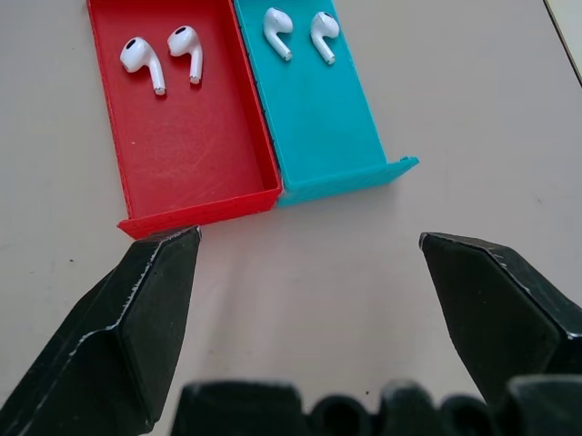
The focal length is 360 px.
Check which of point (x=224, y=273) and the blue tray near (x=327, y=117) is farther from the camera. That would be the blue tray near (x=327, y=117).
Could you estimate how far the red tray near (x=195, y=158) is from the camera? I'd estimate 0.19 metres.
Of point (x=77, y=159) and point (x=316, y=117), which lies nearer to the camera? Point (x=77, y=159) is closer.
Not the pixel distance, the real one: how far is point (x=224, y=273) from the blue tray near (x=327, y=117)? About 0.11 metres.
Give the 3D distance separating point (x=471, y=265) and the red tray near (x=195, y=158). roughly 0.15 metres
How far is point (x=288, y=291) from where the picture was taken? That's 0.18 metres.
In this picture, how far from the camera is point (x=389, y=181)? About 0.20 metres from the camera.
Hey, which is nearer the camera, point (x=471, y=265) or point (x=330, y=56)? Point (x=471, y=265), it seems.
